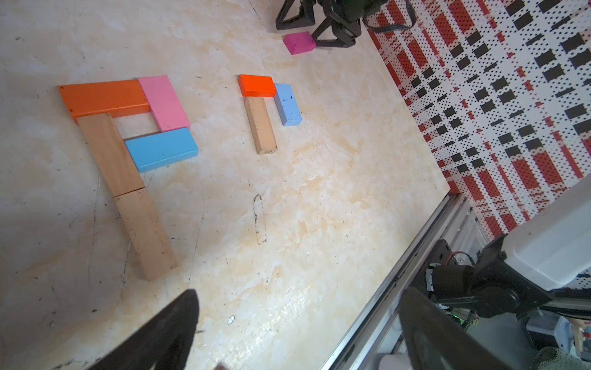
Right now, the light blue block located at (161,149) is 19.7 centimetres from the gripper tips.
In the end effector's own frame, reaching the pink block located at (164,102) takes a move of 14.4 centimetres to the left, 5.9 centimetres up and 17.4 centimetres forward.
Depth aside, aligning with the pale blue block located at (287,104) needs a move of 1.6 centimetres to the left and 4.5 centimetres up.
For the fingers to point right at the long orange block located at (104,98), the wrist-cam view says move up.
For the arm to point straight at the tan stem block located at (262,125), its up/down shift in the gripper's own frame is 2.6 centimetres up.
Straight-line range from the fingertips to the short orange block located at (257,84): 27.9 centimetres.
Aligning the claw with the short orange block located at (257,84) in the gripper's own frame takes 5.9 centimetres to the left and 7.1 centimetres up.
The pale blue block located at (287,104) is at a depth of 31.4 centimetres.
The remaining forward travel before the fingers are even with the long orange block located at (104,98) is 14.7 centimetres.
